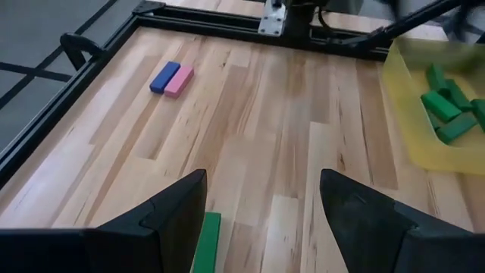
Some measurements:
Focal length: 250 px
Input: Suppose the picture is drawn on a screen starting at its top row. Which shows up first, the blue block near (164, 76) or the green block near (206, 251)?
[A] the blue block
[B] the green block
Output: [A]
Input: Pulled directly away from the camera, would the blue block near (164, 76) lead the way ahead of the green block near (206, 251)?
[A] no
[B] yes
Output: [B]
